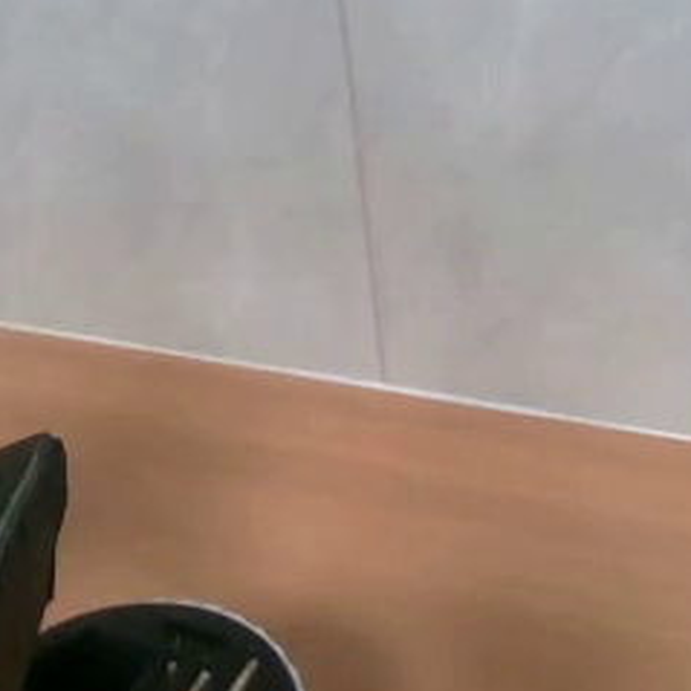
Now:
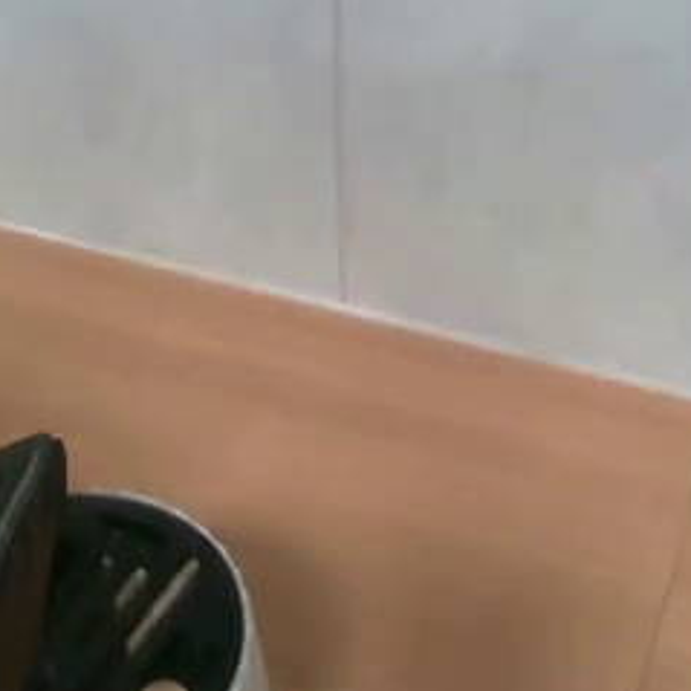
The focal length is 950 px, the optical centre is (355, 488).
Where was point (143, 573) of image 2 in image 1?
[206, 676]
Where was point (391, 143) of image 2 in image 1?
[417, 229]
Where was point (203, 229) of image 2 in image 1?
[245, 322]
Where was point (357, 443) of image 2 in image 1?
[406, 519]
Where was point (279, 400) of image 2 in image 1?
[328, 481]
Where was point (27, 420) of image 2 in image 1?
[89, 520]
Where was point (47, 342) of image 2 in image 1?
[104, 442]
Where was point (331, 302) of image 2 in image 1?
[371, 381]
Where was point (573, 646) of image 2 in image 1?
out of view
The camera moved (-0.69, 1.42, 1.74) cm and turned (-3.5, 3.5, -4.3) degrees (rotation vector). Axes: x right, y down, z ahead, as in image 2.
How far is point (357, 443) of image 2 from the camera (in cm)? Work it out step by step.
Match in image 1: (406, 519)
Lens distortion: small
With the camera's turn undone = (406, 519) rotated by (3.5, -3.5, 4.3) degrees = (348, 463)
Disparity in y = 463 - 443 = 20 px
Pixels from centre = 463 - 488 = -25 px
Depth = (focal length * move down - pixels from centre * move ahead) / disparity = (950 * 1.42 - (-25) * 1.74) / 20 = (1349 - (-43.5)) / 20 = 1392.5 / 20 = 69.6 cm
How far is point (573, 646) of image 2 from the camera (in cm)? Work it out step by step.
Match in image 1: out of view, so can't triangulate
Depth: about 56.3 cm
